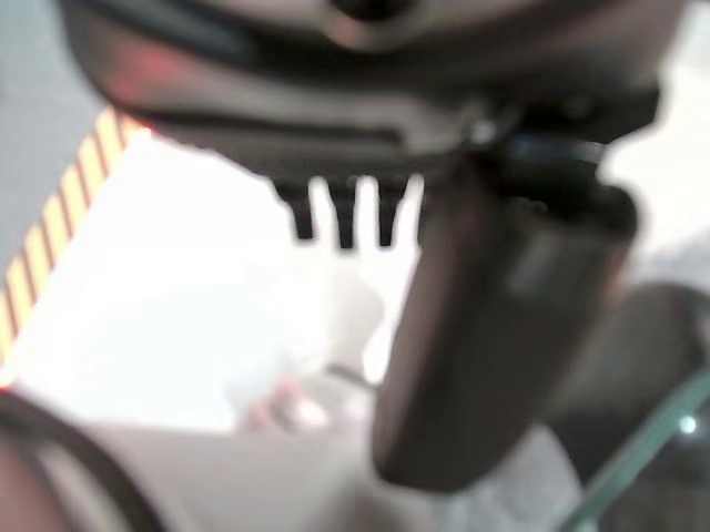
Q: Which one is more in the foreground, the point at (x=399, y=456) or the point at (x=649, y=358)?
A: point at (x=399, y=456)
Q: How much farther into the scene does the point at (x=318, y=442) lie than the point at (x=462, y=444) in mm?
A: 96
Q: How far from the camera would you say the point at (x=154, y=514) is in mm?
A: 90
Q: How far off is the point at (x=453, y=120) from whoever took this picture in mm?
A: 42
